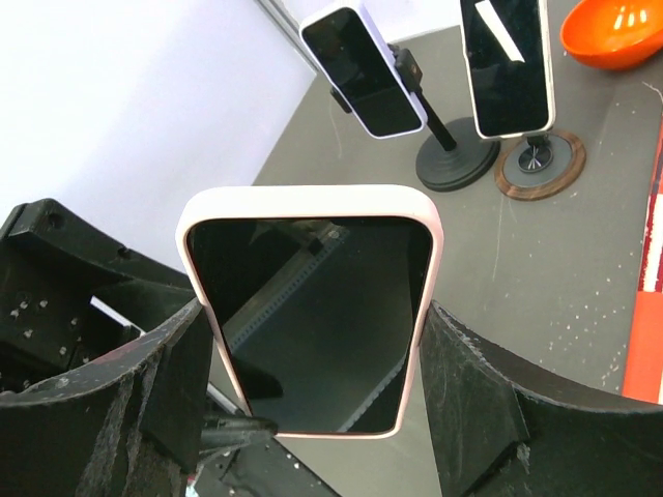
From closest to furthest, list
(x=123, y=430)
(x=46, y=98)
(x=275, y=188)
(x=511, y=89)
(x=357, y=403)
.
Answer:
(x=123, y=430)
(x=275, y=188)
(x=357, y=403)
(x=511, y=89)
(x=46, y=98)

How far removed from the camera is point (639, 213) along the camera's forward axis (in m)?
0.363

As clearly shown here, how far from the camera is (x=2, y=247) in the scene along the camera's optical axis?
0.166m

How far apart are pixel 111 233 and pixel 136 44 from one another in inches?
13.71

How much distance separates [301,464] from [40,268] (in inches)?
14.76

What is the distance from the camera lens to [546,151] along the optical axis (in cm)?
43.7

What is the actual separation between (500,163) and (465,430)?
439 millimetres

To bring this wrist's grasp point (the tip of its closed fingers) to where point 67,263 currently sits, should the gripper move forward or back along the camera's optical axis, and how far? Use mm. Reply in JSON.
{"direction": "forward", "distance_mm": 32}

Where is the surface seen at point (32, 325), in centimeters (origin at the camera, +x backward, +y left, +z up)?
(-17.0, 12.7, -3.1)

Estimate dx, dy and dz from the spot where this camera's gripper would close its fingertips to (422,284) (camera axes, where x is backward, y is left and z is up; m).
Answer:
(0.028, -0.031, 0.011)

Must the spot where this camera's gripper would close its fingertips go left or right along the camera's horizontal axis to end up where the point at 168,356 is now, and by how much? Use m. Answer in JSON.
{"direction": "left", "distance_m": 0.035}

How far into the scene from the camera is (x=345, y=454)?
1.411 feet

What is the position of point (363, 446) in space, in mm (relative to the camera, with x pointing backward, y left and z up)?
(-421, -33, -203)

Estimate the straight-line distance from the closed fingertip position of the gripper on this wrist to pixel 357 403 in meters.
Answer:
0.055

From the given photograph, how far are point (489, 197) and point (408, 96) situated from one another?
159mm

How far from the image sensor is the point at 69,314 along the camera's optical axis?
187mm

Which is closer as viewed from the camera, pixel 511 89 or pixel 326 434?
pixel 326 434

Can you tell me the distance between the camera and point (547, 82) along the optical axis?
14.22 inches

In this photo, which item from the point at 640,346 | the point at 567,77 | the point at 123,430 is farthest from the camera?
the point at 567,77

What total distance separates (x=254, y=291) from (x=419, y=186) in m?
0.462

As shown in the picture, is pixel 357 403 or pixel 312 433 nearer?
pixel 357 403

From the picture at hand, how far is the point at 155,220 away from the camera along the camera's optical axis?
0.797m

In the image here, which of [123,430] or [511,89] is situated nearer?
[123,430]

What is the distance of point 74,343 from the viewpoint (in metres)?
0.186

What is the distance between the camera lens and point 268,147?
36.72 inches

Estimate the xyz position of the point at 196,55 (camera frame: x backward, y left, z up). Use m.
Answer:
(-0.799, 0.268, 0.390)

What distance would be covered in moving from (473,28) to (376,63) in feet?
0.321
